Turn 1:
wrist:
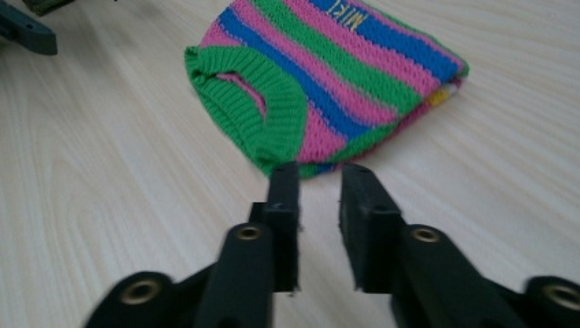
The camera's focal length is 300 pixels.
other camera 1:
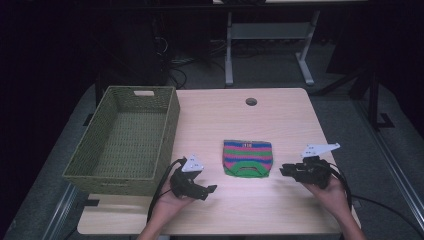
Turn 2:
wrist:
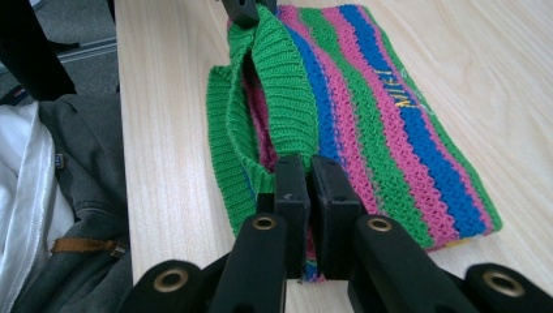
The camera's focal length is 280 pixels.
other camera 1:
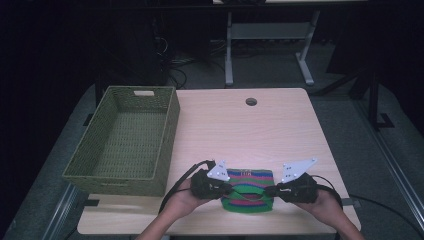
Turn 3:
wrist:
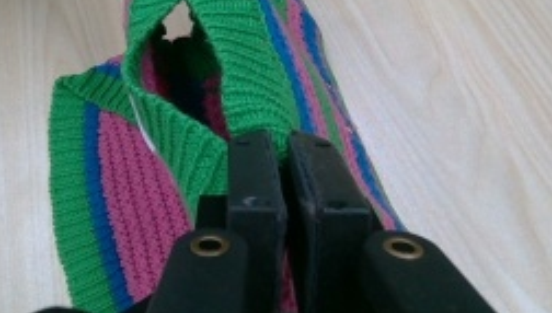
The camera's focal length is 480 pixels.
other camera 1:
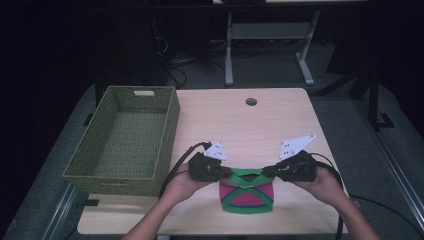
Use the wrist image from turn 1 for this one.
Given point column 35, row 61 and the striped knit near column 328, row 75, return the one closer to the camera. the striped knit near column 328, row 75
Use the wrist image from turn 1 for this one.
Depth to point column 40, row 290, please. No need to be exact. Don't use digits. six inches
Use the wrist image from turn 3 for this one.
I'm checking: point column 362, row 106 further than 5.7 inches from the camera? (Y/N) Y
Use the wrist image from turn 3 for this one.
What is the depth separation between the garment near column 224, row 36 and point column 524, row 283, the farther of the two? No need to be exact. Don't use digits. three inches
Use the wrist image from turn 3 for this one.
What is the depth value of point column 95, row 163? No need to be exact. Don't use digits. eight inches
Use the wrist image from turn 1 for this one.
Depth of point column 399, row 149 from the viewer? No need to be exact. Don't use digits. seven inches
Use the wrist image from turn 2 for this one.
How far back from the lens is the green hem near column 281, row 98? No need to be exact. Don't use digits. five inches
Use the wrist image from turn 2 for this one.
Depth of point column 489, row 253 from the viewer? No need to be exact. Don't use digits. six inches
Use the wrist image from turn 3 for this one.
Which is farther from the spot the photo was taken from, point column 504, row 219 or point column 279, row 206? point column 504, row 219
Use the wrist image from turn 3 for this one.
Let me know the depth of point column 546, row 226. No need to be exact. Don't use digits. nine inches
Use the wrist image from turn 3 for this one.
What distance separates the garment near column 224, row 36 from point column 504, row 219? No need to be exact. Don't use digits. six inches
